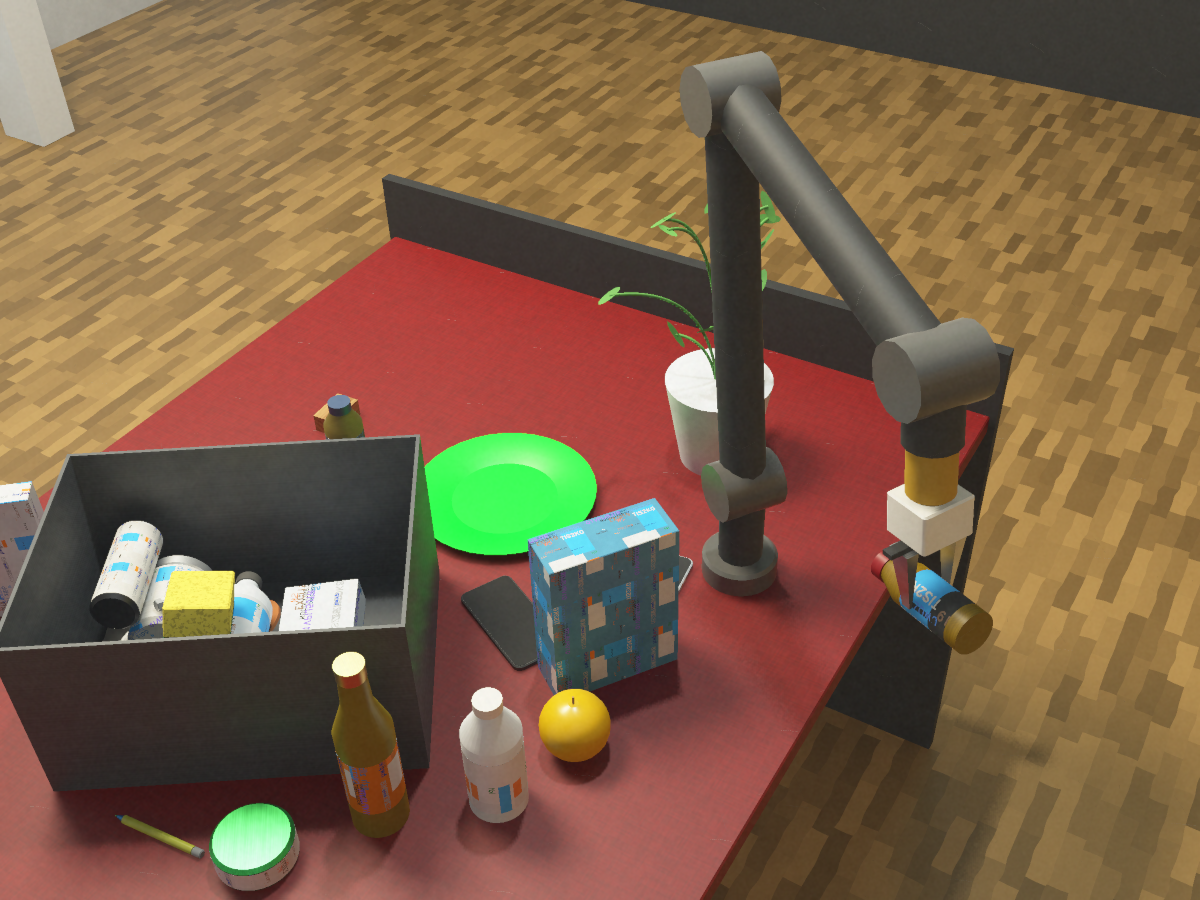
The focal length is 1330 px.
> quick check: the surface at x=377, y=426 or the bottle at x=367, y=753 closer to cam?
bottle at x=367, y=753
> In the actual world, the pen at x=161, y=836 is how far from the box at x=606, y=597? Measure in meters. Just the number.
0.52
> Compute the norm of the vector from the can at x=254, y=846 to the bottle at x=367, y=753. Measure in meters. Just the number.
0.16
> How far would I have to move to get from the surface at x=295, y=737 to the surface at x=701, y=896 in a straight line? Measure in meters. Just the number.
0.45
> Is it the can at x=254, y=846 or the surface at x=1161, y=882 that's closer to the camera?
can at x=254, y=846
> what is distance of the pen at x=161, y=836 to the camera
Measure in meters. Just the number.
1.36
